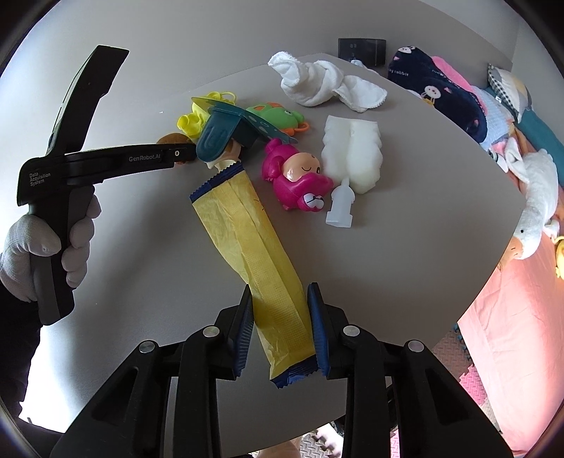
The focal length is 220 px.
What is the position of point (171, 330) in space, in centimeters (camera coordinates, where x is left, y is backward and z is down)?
(8.0, -13.1, 6.8)

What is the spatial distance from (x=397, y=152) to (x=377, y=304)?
15.2 centimetres

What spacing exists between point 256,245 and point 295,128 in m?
0.13

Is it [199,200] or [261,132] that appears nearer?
[199,200]

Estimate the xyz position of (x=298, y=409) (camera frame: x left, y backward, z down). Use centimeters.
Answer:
(-1.0, -10.2, 10.7)

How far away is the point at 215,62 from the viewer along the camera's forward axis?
28.7 cm

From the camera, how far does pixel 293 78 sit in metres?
0.18

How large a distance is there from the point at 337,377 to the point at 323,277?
0.08 metres

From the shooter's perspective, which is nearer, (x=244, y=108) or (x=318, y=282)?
(x=318, y=282)

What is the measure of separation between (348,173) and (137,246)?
19.1 cm

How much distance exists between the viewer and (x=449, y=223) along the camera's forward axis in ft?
0.47

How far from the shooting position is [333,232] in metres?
0.15

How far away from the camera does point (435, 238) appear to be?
0.461ft

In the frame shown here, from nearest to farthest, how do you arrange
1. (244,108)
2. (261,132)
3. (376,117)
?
(261,132) < (376,117) < (244,108)

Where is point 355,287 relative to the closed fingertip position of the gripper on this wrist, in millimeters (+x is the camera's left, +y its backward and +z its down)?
(-47, -4, -3)

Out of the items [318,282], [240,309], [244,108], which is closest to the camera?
[240,309]

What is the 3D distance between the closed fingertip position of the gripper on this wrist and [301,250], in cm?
3.6

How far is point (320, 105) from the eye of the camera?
230 millimetres

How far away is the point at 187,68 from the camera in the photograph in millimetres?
271

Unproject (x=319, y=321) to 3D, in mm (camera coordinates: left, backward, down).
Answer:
(-16, -86, 36)

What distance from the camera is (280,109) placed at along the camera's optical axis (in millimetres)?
186

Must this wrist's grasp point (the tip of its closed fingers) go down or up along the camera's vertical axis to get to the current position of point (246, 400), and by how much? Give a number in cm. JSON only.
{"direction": "down", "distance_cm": 6.8}

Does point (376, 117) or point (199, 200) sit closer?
point (199, 200)

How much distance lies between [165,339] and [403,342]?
0.17 meters

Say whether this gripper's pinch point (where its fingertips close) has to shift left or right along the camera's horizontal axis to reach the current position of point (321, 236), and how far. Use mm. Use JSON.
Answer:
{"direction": "right", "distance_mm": 27}

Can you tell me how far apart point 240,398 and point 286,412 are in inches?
1.21

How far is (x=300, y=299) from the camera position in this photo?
4.29 inches
